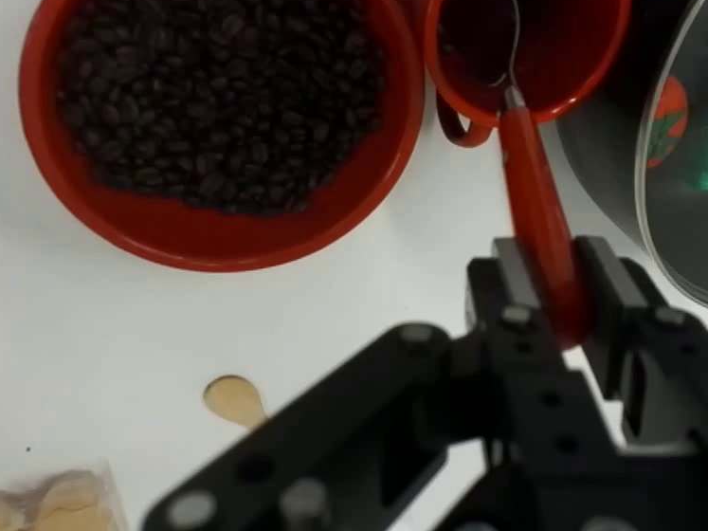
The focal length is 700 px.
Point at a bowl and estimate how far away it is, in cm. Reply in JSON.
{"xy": [186, 237], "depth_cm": 30.8}
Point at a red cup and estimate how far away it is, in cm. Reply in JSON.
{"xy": [556, 33], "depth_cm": 29.8}
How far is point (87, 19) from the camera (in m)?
0.270
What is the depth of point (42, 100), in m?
0.265
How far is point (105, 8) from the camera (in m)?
0.272
